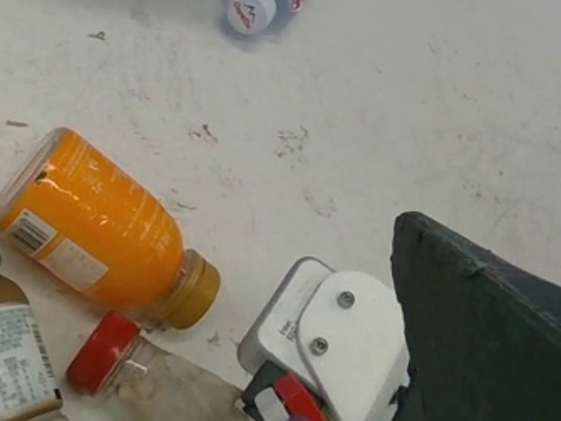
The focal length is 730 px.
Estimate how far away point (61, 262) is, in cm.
34.7
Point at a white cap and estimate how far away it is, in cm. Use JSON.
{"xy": [250, 10], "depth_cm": 50.6}
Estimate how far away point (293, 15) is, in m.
0.577
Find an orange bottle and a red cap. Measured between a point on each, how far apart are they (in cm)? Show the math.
Orange bottle: at (77, 215), depth ≈ 34.2 cm
Red cap: at (97, 358), depth ≈ 33.9 cm
Gap in the image plane ≈ 6.7 cm
Depth gap = 34.2 - 33.9 = 0.3 cm
Distance = √(gap in the image plane² + depth gap²) = √(6.7² + 0.3²) = 6.7 cm
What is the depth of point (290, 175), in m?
0.494
